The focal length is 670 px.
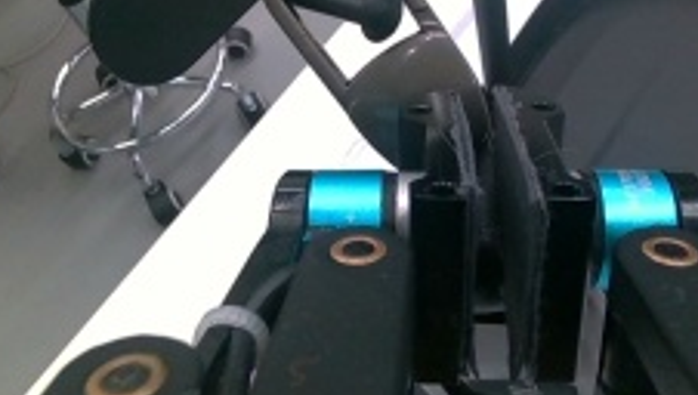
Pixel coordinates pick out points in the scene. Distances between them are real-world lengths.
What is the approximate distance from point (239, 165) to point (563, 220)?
294mm

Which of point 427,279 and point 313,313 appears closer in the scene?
point 313,313

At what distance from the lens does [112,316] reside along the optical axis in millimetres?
330

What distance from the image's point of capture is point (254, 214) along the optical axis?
0.338m

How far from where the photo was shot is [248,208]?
34.1 centimetres

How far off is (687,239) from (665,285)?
10 mm

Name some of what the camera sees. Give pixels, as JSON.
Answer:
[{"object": "grey carabiner clip", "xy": [307, 4]}, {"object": "dark round fob", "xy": [412, 75]}]

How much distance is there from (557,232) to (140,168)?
1191mm

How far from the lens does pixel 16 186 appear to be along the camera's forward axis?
1.323m

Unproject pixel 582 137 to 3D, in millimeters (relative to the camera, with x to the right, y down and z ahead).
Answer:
(106, -27, 295)

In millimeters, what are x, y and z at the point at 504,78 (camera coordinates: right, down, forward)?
(62, -47, 259)

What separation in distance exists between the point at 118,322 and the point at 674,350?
302mm

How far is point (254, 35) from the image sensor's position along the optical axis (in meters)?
1.366

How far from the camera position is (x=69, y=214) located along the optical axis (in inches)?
49.29

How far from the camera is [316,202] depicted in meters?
0.091

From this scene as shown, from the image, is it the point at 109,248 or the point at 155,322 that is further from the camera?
the point at 109,248

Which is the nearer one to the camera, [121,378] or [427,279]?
[121,378]

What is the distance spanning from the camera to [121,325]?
1.065 ft
